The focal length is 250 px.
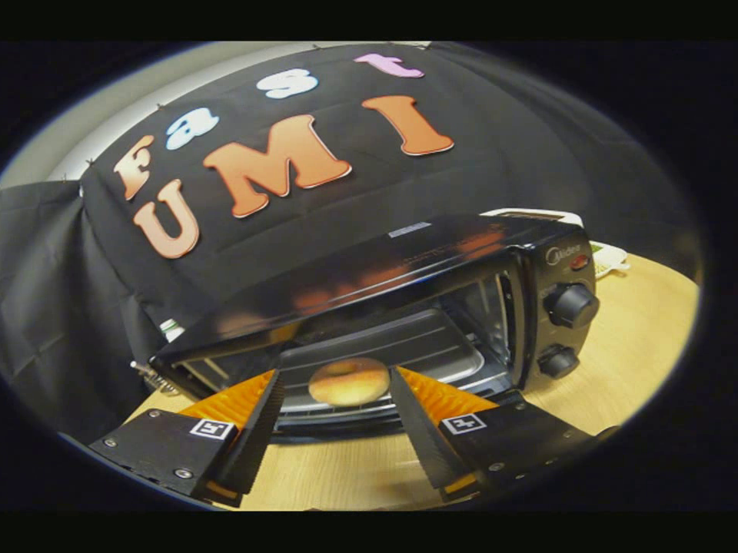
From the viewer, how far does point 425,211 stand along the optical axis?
715 millimetres

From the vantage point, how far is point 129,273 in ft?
2.264

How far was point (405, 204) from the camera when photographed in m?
0.705

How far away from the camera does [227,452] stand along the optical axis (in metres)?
0.053

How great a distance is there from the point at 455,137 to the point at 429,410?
80.7cm

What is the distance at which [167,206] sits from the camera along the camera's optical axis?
2.088ft

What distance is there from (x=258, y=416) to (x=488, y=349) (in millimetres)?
192

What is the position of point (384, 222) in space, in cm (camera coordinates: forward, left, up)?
(72.0, -4.9, 18.1)

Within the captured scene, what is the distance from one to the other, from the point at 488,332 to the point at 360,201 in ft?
1.957

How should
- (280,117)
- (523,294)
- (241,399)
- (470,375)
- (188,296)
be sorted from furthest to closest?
(188,296), (280,117), (470,375), (523,294), (241,399)

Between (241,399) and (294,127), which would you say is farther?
(294,127)

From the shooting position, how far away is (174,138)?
54.5 cm

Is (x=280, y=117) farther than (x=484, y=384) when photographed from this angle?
Yes

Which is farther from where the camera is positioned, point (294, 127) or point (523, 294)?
point (294, 127)

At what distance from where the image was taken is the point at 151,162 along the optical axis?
0.559 metres

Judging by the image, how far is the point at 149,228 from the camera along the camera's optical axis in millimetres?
652

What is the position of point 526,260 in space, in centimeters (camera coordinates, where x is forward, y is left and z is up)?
(12.7, -9.4, 1.1)

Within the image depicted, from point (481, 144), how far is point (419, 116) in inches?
8.54

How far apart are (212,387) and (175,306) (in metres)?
0.858

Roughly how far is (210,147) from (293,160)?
0.301 metres

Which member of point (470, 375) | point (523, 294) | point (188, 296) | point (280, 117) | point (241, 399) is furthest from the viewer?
point (188, 296)

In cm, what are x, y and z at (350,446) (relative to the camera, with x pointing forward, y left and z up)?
(18.7, 1.1, -18.5)

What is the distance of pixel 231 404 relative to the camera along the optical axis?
9.2 centimetres
